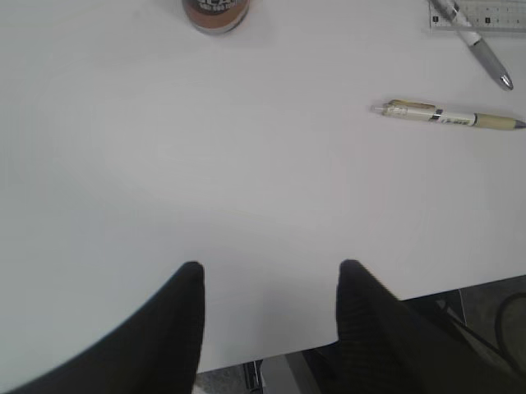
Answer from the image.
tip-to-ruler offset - Right by 22.2 centimeters; up by 8.2 centimeters; forward by 31.3 centimeters.
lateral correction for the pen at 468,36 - Right.
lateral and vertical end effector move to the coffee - Left by 4.2 centimeters; up by 8.1 centimeters.
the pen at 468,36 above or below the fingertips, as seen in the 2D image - Above.
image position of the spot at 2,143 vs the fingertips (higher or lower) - Higher.
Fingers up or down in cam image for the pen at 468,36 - Up.
